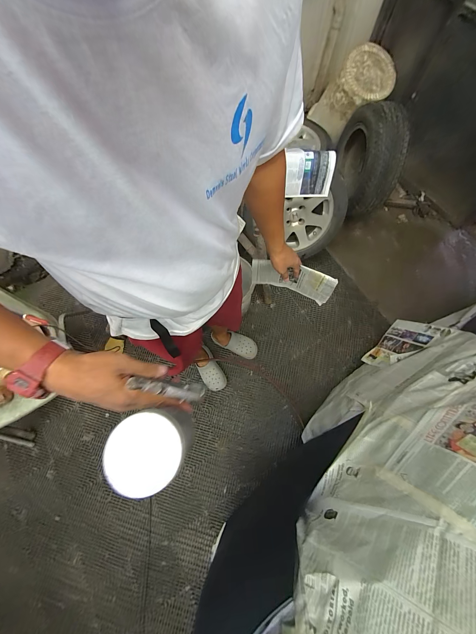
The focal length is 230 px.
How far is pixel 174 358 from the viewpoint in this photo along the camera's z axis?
27.53 inches

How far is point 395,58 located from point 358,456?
82.83 inches

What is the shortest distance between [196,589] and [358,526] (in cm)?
110.8

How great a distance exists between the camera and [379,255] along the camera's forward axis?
158.5 cm

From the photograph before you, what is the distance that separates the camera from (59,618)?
3.313 feet

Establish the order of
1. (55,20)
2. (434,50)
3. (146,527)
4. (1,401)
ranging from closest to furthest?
(55,20)
(1,401)
(146,527)
(434,50)

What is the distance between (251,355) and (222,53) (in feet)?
4.089

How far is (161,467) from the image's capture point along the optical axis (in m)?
0.240

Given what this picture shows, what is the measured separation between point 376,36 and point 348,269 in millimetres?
1378

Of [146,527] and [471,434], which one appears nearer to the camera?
[471,434]

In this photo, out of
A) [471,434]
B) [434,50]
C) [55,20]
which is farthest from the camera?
[434,50]

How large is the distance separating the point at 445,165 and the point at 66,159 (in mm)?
2102

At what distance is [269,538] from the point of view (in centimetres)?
100.8

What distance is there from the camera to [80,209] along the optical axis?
0.200 metres

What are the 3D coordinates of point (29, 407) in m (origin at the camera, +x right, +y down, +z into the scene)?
(-0.900, 0.391, 1.007)

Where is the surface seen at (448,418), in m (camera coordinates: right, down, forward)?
(0.414, 0.199, 0.458)

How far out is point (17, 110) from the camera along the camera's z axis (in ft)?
0.464

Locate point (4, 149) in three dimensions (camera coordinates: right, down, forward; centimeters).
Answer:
(-15.3, -11.0, 15.3)

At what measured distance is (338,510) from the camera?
0.462 m

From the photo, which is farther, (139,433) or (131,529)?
(131,529)

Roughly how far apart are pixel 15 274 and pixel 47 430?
114.9 cm

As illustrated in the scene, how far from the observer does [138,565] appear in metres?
1.061

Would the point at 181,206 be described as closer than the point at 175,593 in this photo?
Yes
